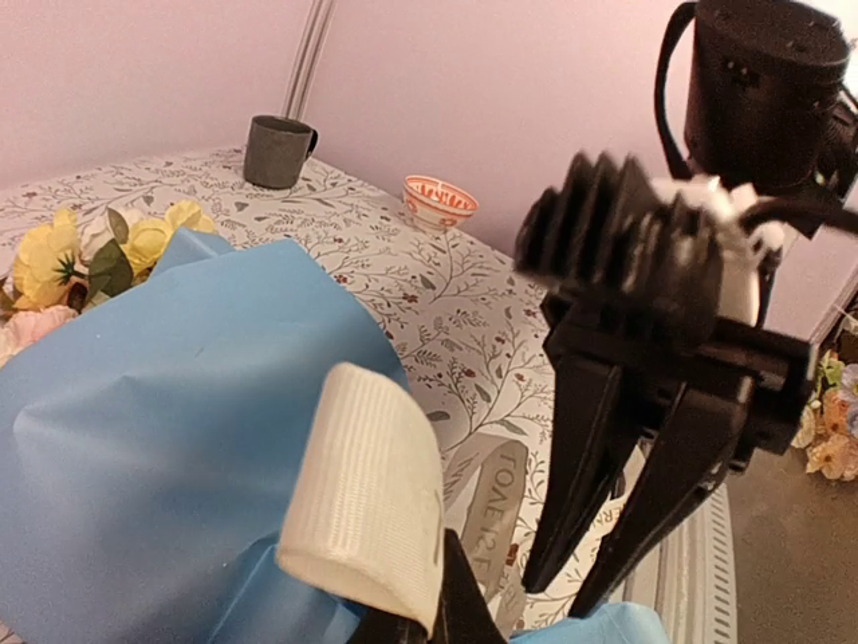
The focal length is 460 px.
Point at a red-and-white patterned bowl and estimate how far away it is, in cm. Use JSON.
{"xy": [439, 207], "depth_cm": 62.6}
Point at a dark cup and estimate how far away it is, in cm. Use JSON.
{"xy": [282, 144], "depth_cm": 56.5}
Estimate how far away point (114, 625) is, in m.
0.102
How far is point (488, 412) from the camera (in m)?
0.373
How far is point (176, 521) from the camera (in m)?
0.135
